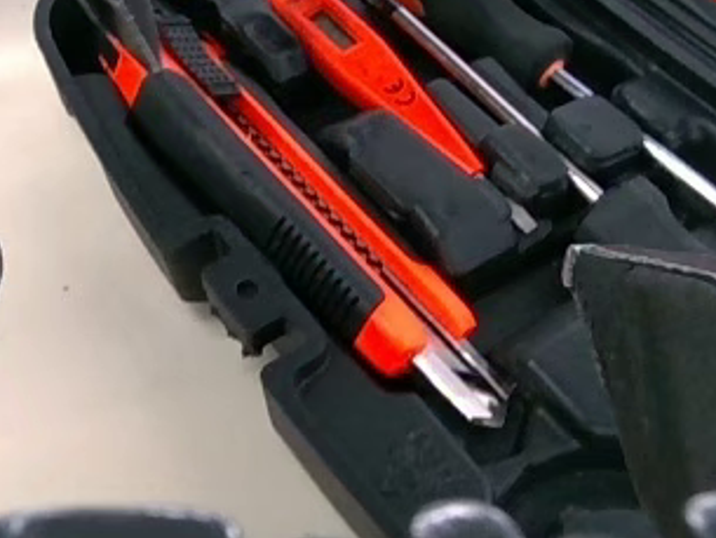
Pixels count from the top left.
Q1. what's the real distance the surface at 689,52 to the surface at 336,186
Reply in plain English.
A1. My estimate is 3.9 in.

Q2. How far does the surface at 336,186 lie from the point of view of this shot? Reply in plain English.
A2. I'd say 8.8 in.

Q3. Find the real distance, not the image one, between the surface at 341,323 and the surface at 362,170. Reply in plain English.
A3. Straight line: 1.7 in.

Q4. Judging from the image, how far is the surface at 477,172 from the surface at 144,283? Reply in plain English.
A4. 3.4 in

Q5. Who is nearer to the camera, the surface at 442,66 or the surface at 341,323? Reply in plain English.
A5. The surface at 341,323 is the nearer one.

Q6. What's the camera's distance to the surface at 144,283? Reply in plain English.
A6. Close to 9.1 in.

